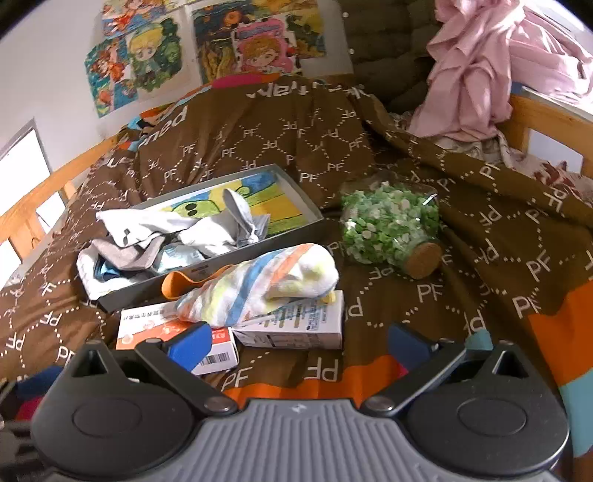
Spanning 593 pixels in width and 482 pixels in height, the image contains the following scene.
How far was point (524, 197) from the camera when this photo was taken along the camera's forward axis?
237 millimetres

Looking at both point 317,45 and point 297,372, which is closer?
point 297,372

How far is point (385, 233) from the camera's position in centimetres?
30.7

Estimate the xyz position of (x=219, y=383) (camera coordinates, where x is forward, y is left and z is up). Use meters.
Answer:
(0.249, 0.082, -0.128)

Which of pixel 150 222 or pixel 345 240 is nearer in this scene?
pixel 345 240

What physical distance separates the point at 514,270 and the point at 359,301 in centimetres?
17.7

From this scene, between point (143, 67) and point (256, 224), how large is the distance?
1.082m

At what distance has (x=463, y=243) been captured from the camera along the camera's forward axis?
28.5cm

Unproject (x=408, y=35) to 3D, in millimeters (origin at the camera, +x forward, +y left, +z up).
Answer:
(524, -296, 608)

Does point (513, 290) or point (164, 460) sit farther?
point (513, 290)

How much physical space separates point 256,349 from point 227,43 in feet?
3.766

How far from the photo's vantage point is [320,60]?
92.5 centimetres

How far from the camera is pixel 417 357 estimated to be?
3.72 inches

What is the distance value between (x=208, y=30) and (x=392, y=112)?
0.830 m

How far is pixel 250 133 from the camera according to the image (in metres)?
0.606

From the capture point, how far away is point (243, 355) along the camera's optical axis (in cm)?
27.4

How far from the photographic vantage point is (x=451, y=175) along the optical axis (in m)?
0.352
